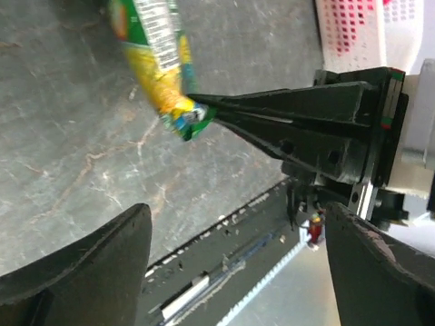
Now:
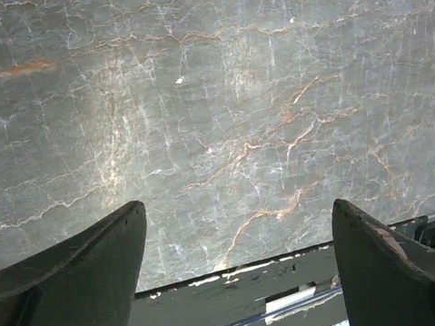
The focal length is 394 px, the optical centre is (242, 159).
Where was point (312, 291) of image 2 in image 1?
[206, 280]
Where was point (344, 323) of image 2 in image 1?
[246, 299]
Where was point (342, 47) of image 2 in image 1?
hidden
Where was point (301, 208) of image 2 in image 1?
[170, 204]
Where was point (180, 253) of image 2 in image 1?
hidden
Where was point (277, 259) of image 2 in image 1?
[160, 262]
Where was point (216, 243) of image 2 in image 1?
hidden
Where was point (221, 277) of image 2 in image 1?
hidden
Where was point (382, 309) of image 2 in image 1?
on the gripper
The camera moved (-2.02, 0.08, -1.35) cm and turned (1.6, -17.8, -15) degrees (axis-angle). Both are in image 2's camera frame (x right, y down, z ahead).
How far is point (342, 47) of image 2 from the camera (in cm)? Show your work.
Match in image 1: hidden, so can't triangulate
Depth ≈ 34.7 cm
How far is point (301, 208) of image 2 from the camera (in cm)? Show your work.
Match in image 1: (170, 204)
Lens distortion: small
Corrected for the turn = (170, 204) rotated by (-1.6, 17.8, 15) degrees = (281, 210)
Disparity in x = 281 - 301 = -20 px
Pixels from centre = 281 - 242 = 39 px
Depth = (focal length · move right - pixels from centre · move ahead) / disparity = (394 · (-2.02) - 39 · (-1.35)) / (-20) = (-795.88 - (-52.65)) / (-20) = -743.23 / (-20) = 37.2 cm
